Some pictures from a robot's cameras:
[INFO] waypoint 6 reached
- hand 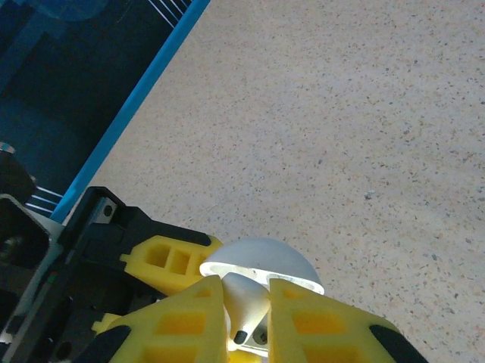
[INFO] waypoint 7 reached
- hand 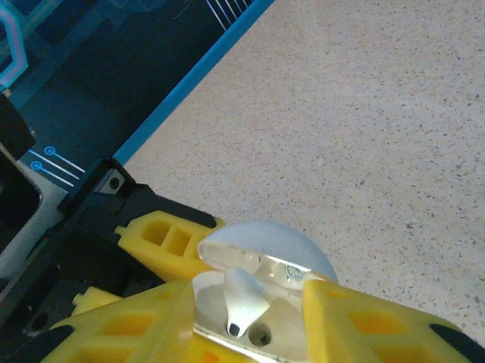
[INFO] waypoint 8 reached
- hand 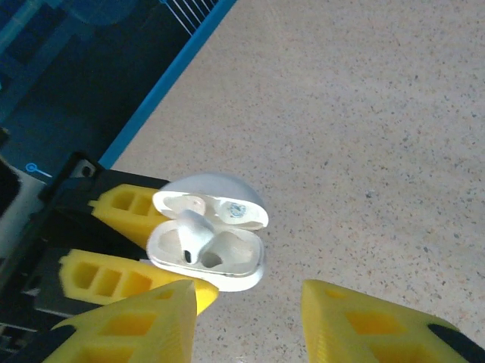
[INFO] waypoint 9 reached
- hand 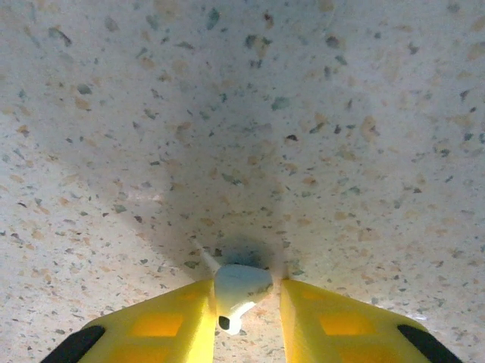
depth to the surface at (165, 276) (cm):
9.3
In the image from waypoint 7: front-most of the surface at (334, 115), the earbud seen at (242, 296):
earbud seen at (242, 296)
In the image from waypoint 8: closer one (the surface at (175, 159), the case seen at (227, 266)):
case seen at (227, 266)
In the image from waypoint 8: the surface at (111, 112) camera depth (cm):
62.9
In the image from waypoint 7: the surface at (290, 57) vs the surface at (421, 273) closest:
surface at (421, 273)
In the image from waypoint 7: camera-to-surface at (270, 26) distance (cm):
56.1
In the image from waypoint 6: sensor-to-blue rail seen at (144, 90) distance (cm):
60.2
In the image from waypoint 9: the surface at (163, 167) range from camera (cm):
7.3
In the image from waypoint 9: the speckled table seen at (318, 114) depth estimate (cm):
6.3
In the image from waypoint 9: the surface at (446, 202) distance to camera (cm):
7.1
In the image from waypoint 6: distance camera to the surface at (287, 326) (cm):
6.3
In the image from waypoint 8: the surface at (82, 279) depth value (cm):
12.1
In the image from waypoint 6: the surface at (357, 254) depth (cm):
26.0
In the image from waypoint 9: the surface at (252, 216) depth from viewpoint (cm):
7.8
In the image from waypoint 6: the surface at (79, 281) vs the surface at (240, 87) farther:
surface at (240, 87)
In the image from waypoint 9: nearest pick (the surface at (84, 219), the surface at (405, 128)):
surface at (405, 128)
